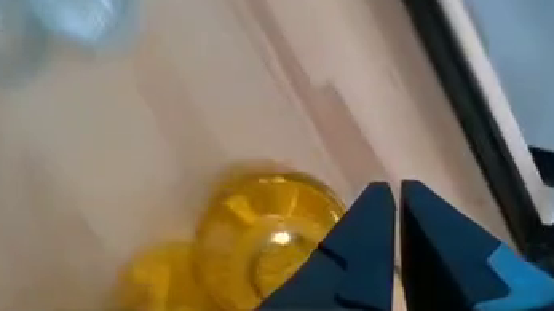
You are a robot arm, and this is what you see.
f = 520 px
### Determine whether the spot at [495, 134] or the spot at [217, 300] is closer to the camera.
The spot at [217, 300], it seems.

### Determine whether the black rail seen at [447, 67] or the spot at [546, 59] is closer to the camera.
The black rail seen at [447, 67], it seems.

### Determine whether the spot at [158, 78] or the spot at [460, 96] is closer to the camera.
The spot at [158, 78], it seems.

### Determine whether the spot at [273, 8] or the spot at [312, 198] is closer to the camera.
The spot at [312, 198], it seems.

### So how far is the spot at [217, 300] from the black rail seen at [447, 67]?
Close to 23.1 centimeters.

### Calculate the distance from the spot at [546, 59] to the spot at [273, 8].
~122.4 centimeters

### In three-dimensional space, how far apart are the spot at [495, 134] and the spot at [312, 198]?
Just about 20.5 centimeters.

